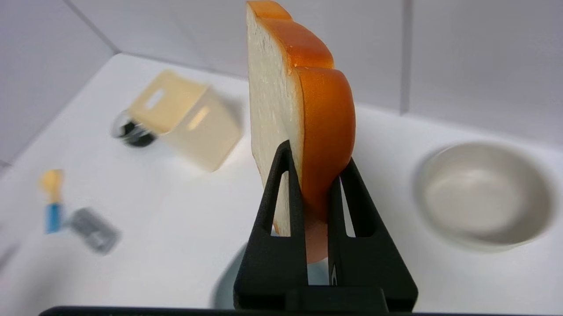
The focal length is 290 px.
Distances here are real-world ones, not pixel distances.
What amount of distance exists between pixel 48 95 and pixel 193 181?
21.05 inches

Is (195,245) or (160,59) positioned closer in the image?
(195,245)

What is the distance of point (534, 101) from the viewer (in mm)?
304

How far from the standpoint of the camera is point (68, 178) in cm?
58.3

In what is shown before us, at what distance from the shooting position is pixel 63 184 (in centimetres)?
57.8

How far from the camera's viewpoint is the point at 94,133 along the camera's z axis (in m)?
0.643

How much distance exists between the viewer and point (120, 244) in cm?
45.6

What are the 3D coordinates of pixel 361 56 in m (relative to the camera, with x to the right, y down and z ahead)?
(0.101, -0.137, 0.371)

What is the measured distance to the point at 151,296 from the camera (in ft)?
1.296

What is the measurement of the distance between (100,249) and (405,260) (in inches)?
17.99

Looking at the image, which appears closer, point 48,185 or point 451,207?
point 451,207

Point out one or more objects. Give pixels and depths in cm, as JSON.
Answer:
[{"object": "bowl", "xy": [484, 197], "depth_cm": 33.2}]

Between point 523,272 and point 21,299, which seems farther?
point 21,299

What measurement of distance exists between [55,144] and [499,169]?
852mm

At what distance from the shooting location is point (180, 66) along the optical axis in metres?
0.681

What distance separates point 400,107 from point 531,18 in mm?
190

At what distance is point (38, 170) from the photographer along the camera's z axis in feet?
2.063

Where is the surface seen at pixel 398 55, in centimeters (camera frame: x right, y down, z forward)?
(13.7, -12.7, 34.1)
